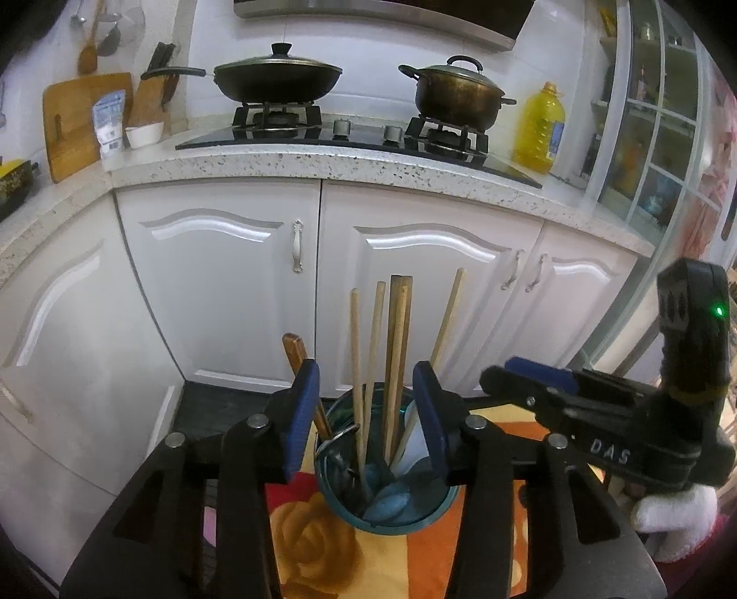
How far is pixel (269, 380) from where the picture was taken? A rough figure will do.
Maybe 78 centimeters.

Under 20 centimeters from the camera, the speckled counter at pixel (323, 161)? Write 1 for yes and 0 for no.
0

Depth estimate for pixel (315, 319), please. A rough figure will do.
I'd say 63 centimeters.

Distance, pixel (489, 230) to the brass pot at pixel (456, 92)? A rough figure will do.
Estimated: 34 centimeters.

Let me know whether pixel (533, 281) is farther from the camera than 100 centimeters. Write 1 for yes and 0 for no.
0

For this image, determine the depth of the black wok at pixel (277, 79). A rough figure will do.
It's roughly 44 centimeters from the lens.

